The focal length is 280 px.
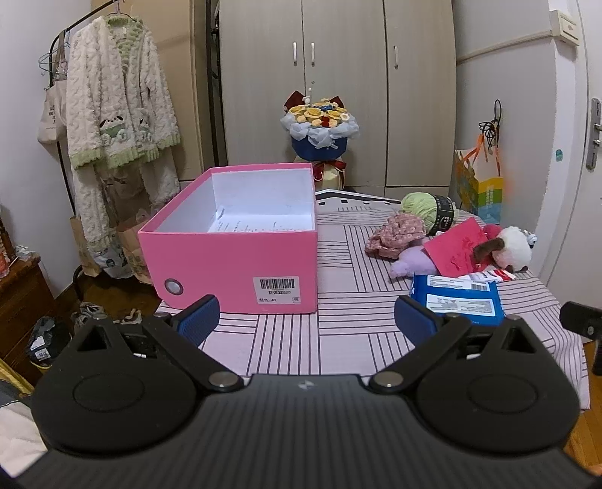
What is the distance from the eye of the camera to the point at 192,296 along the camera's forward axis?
31.8 cm

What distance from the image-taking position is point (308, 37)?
3.143 feet

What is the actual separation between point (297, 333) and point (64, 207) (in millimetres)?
1595

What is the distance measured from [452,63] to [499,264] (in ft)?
3.54

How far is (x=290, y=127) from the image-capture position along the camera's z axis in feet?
2.94

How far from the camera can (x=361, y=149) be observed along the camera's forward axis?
3.864ft

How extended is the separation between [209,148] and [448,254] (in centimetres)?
127.6

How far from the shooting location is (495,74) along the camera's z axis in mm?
750

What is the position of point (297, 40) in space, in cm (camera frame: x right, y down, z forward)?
(-2.7, -79.0, 96.6)

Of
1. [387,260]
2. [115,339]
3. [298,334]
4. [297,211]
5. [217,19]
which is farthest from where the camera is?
[217,19]

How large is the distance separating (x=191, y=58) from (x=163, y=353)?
1394 millimetres

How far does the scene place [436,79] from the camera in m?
1.03

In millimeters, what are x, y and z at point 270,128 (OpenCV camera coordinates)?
(-142, -439, 1134)

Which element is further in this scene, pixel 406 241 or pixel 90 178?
pixel 90 178

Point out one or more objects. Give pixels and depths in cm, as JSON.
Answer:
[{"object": "pink box", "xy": [240, 259], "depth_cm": 28.8}, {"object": "striped table", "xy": [338, 338], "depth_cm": 29.2}, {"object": "wardrobe", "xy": [339, 91], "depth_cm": 106.6}]

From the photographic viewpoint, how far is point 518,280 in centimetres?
35.9

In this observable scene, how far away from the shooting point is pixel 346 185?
4.120 feet

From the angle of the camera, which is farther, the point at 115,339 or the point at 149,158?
the point at 149,158
